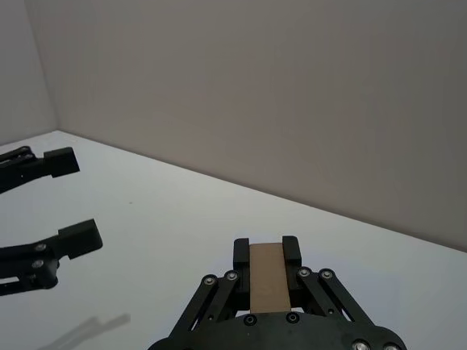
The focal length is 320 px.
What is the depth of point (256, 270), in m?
0.155
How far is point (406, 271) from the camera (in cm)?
39.3
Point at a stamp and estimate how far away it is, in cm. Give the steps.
Position in the image: (268, 274)
Opposite edges: (250, 277), (287, 277)
Size in pixels = 287 - 250 = 37 px
Real size ≈ 1.8 cm
Depth = focal length · real size / size in pixels = 320 · 1.8 / 37 = 15.6 cm
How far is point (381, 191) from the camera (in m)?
0.454
